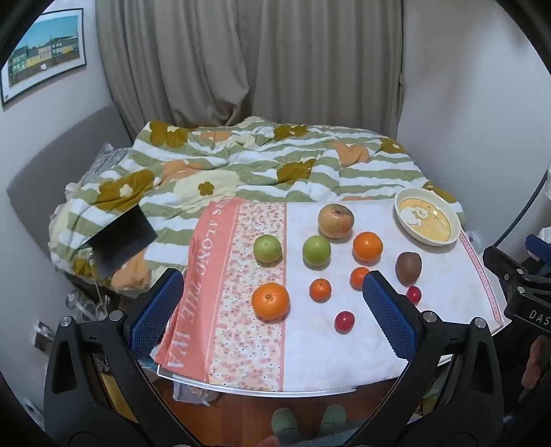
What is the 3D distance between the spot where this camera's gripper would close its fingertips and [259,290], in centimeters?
19.7

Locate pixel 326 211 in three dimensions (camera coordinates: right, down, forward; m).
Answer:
(0.101, 0.001, 0.404)

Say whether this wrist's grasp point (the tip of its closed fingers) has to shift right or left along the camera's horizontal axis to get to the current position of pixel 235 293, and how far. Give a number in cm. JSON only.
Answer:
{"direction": "left", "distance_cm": 6.7}

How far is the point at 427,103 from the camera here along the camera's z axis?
0.91 metres

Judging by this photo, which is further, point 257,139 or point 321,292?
point 257,139

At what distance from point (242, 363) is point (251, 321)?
0.242ft

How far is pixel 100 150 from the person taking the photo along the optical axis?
1.01 m

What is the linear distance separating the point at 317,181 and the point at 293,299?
1.807 ft

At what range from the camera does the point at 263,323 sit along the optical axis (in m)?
0.30

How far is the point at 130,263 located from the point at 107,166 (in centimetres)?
74.4

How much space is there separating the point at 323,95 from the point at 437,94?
2.618 feet

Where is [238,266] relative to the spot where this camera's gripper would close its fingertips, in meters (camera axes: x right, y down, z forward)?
(-0.066, 0.070, 0.254)

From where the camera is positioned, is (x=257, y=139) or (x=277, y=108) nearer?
(x=257, y=139)

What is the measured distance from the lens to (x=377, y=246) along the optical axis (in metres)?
0.35

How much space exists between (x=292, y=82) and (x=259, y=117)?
348 mm

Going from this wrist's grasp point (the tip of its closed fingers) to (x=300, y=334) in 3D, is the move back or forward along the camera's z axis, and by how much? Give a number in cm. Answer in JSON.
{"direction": "forward", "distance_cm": 15.4}

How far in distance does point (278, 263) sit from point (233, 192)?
520 millimetres

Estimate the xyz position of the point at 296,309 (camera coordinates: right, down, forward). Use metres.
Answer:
(0.036, 0.161, 0.318)

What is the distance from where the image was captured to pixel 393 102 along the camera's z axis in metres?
1.21

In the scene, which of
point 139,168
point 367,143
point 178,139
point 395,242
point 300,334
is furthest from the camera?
point 367,143

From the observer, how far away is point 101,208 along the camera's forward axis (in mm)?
707

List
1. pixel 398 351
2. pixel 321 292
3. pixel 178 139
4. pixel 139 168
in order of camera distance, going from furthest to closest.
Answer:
pixel 178 139 > pixel 139 168 > pixel 321 292 > pixel 398 351

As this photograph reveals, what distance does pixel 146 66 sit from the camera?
1019 mm

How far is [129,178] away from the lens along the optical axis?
85.6 centimetres

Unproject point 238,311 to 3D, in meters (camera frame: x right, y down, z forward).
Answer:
(-0.059, 0.166, 0.317)

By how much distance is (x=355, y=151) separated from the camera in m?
1.03

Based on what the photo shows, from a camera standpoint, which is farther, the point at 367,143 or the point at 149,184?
the point at 367,143
